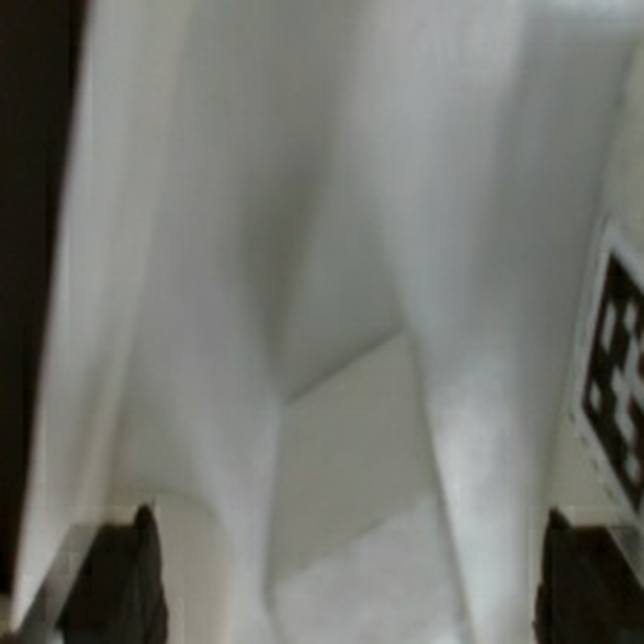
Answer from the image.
> Please determine whether the point at <495, 498> is closer to the camera than the point at <87, 87>.
no
> Let me know the depth of the point at <21, 309>.
approximately 3.9 inches
> How much distance separates the camera from the point at <12, 432>?
approximately 4.2 inches
> Does the point at <334, 513> fall at a range of less than 1.9 inches from the camera?
no
> From the camera, how far is the point at <280, 30>?
approximately 3.3 inches
